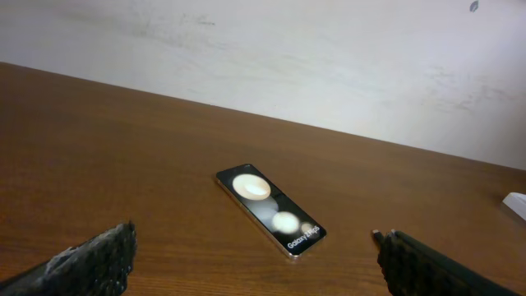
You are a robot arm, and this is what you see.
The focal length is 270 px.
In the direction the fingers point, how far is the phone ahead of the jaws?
about 19.6 cm

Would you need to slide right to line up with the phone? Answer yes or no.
yes

